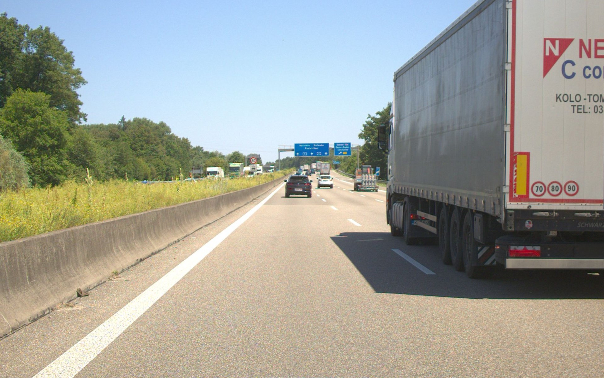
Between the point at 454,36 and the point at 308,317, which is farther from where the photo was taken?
the point at 454,36

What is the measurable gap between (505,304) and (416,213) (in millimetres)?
10426

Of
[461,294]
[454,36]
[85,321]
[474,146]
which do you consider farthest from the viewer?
[454,36]

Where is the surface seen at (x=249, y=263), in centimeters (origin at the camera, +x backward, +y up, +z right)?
(-2027, -146, -94)

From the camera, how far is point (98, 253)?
1555 centimetres

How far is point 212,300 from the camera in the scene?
1409cm

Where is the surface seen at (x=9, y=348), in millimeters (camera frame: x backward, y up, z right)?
(-9924, -1491, -2673)

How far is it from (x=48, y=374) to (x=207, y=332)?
107 inches

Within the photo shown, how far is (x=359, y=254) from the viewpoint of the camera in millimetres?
22801

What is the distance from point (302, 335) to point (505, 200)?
398cm

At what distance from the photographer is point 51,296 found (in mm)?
12196

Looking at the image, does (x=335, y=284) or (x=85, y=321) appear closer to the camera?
(x=85, y=321)

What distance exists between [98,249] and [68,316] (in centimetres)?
352

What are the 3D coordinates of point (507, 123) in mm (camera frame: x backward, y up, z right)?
(-13341, 761, 2573)

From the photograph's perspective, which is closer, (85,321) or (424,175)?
(85,321)

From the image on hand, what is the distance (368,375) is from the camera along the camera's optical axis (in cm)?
866

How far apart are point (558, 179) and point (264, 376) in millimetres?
4980

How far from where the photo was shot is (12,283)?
35.9 feet

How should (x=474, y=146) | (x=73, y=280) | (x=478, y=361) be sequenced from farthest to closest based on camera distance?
(x=474, y=146)
(x=73, y=280)
(x=478, y=361)

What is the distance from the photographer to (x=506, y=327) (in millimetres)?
11810

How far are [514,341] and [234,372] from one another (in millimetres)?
3180

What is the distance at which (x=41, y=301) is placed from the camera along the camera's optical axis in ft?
38.5

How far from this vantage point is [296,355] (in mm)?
9694
